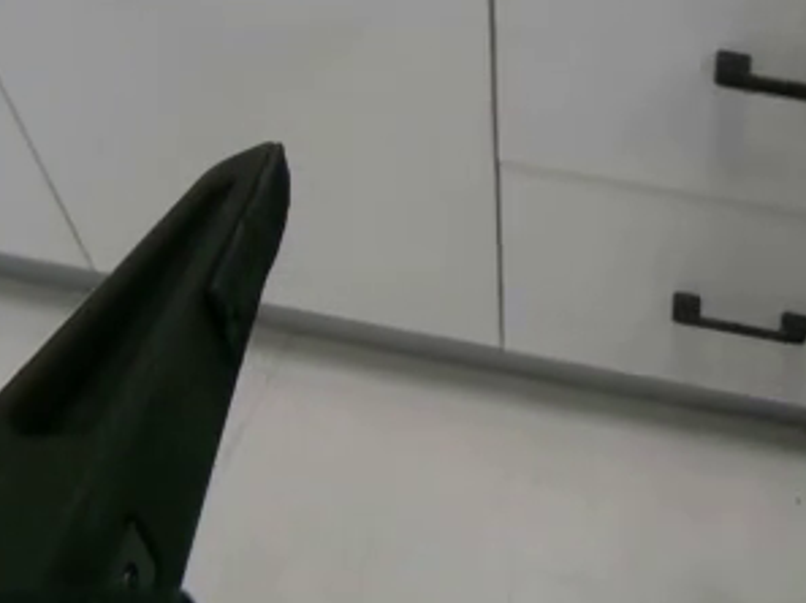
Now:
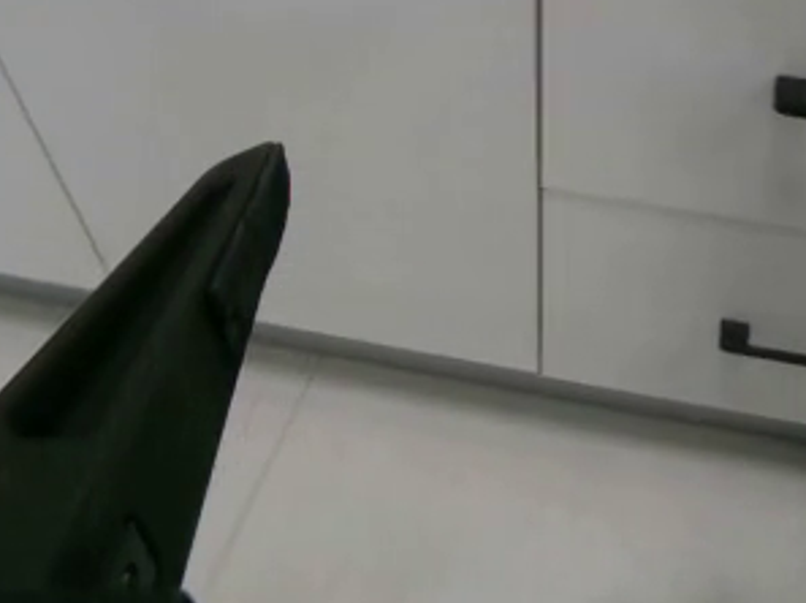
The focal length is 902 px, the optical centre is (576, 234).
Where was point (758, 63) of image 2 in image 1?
[701, 41]
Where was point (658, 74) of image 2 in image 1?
[606, 50]
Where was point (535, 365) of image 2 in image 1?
[498, 339]
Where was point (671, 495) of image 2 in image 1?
[632, 469]
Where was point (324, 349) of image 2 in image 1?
[297, 327]
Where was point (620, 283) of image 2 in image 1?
[577, 257]
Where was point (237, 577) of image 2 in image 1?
[206, 544]
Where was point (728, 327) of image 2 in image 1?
[681, 299]
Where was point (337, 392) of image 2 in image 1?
[309, 369]
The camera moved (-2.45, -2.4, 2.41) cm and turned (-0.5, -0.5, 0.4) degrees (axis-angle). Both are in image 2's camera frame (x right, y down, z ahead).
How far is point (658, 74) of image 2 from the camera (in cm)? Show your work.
Match in image 1: (606, 50)
Lens distortion: small
With the camera's turn undone = (606, 50) rotated by (0.5, 0.5, -0.4) degrees = (613, 41)
Parallax in x = 613 - 658 = -45 px
Pixels from centre = 613 - 576 = 37 px
Depth = (focal length · move right - pixels from centre · move ahead) / parallax = (902 · (-2.45) - 37 · 2.41) / (-45) = (-2209.9 - 89.17) / (-45) = -2299.07 / (-45) = 51.1 cm
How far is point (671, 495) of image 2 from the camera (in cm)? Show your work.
Match in image 1: (632, 469)
Lens distortion: small
With the camera's turn undone = (632, 469) rotated by (0.5, 0.5, -0.4) degrees = (641, 460)
Parallax in y = 460 - 495 = -35 px
Pixels from centre = 460 - 234 = 226 px
Depth = (focal length · move down - pixels from centre · move ahead) / parallax = (902 · (-2.4) - 226 · 2.41) / (-35) = (-2164.8 - 544.66) / (-35) = -2709.46 / (-35) = 77.4 cm
